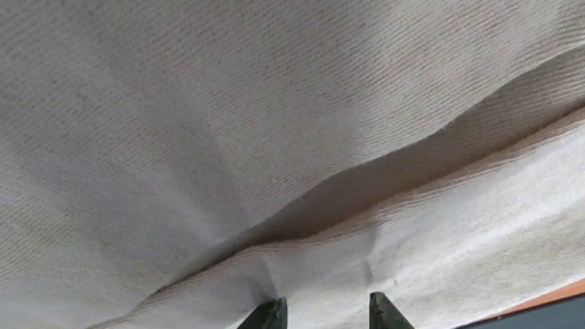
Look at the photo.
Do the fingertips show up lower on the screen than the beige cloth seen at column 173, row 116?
yes
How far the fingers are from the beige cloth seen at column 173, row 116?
0.087 m
